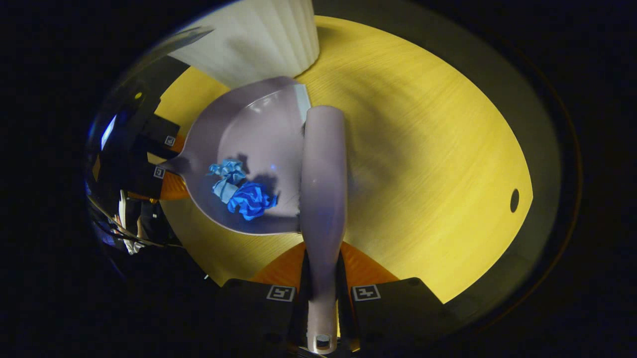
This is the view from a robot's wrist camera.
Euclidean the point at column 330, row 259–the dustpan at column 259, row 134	0.181 m
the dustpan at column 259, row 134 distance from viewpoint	0.187 m
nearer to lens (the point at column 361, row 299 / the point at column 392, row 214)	the point at column 361, row 299
